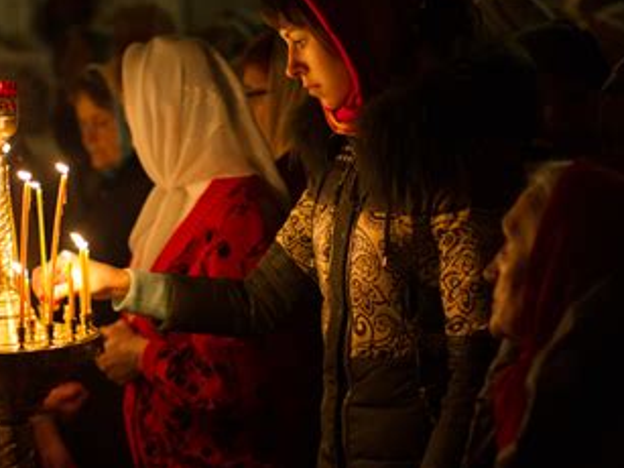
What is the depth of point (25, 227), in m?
3.812
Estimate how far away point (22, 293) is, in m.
3.758
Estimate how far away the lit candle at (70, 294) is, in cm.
382.1
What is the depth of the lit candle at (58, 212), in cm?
384.3
